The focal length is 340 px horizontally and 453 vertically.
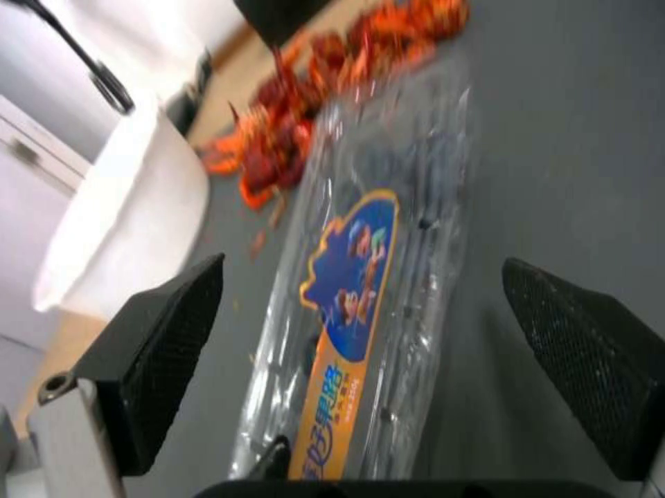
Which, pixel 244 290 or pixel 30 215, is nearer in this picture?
pixel 244 290

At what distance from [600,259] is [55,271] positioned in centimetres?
54.0

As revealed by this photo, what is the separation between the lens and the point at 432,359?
0.567 feet

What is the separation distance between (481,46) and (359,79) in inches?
3.61

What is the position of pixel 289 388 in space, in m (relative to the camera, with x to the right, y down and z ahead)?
(-0.026, 0.060, 0.195)

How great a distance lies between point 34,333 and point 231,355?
0.898m

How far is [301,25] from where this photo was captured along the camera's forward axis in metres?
0.455

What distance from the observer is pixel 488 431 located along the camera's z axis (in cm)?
14.8

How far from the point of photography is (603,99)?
171 mm

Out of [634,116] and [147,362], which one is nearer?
[147,362]

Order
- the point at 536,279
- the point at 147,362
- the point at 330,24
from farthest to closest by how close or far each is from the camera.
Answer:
1. the point at 330,24
2. the point at 536,279
3. the point at 147,362

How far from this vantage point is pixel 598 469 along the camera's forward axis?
4.82 inches

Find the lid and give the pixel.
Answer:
[353, 277]

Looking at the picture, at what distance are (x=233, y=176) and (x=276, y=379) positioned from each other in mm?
253

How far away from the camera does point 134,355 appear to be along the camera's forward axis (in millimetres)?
70

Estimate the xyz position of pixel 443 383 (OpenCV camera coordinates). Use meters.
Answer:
(0.054, 0.049, 0.167)

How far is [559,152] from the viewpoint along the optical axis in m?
0.175

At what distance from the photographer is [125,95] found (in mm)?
595
